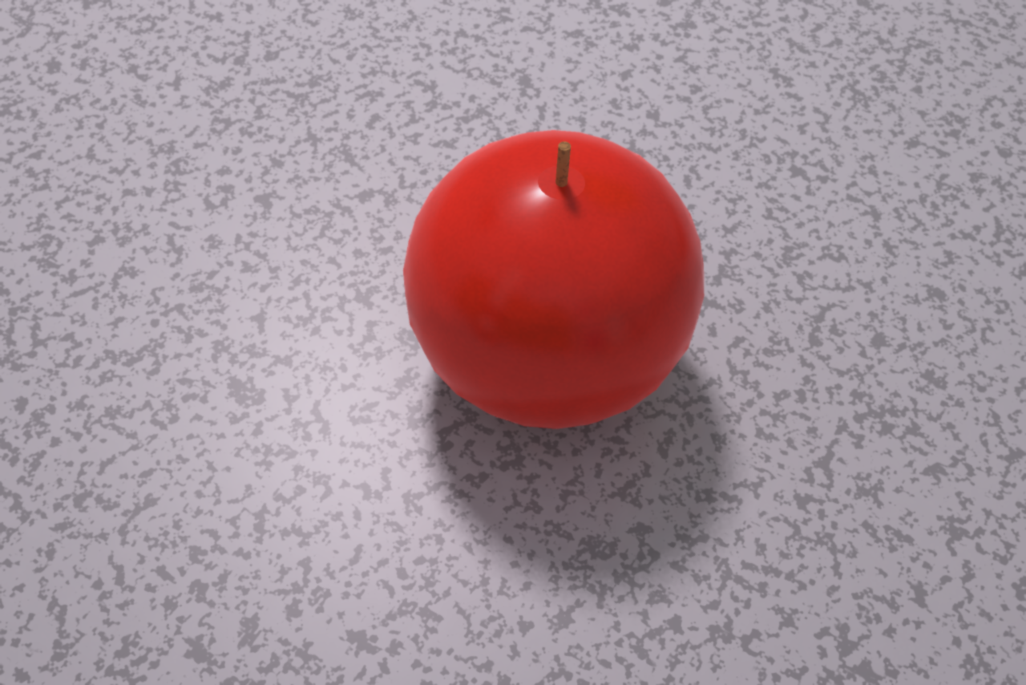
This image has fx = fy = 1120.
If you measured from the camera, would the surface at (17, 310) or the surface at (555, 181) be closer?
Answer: surface at (555, 181)
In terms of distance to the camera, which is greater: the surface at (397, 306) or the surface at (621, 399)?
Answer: surface at (397, 306)
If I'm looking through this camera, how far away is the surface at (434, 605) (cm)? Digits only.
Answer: 24.1
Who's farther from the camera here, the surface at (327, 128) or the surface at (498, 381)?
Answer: surface at (327, 128)
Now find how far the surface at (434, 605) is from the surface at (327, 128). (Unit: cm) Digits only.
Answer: 15.1
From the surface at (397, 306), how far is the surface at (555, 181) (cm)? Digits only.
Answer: 7.4
